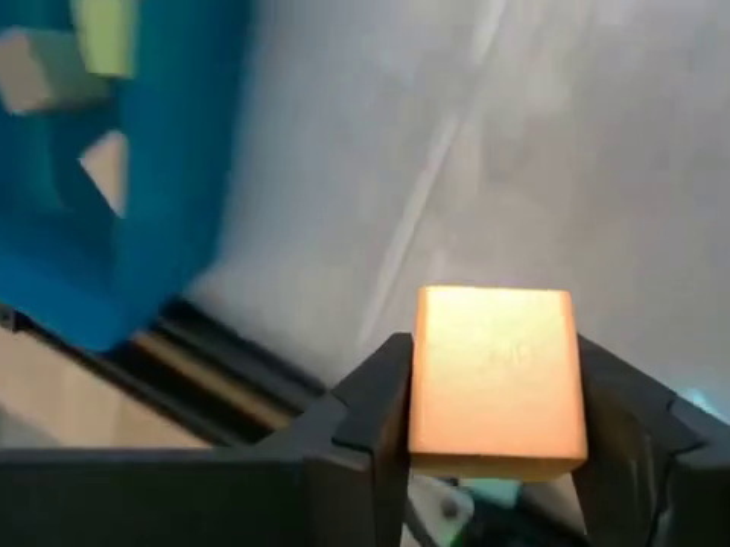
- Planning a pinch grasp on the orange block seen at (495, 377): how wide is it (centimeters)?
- 2.8 centimeters.
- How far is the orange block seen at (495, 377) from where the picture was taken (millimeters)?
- 83 millimeters.
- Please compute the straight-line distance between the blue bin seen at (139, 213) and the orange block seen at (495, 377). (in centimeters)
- 15.9 centimeters.
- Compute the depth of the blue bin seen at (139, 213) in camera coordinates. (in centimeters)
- 18.1 centimeters.
